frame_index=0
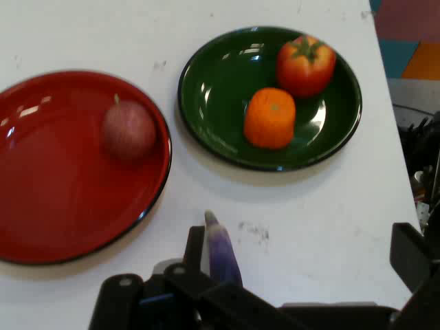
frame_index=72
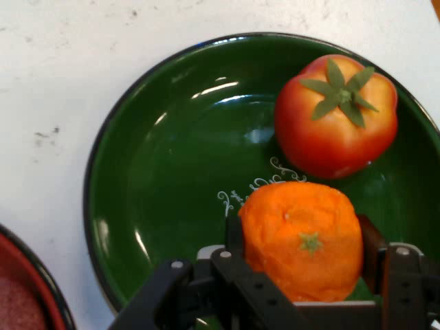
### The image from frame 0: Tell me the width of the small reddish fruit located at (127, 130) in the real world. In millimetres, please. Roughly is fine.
60

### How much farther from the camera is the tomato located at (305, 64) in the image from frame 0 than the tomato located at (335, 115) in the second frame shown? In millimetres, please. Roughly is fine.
264

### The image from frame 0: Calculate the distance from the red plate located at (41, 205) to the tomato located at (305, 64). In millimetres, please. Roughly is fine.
342

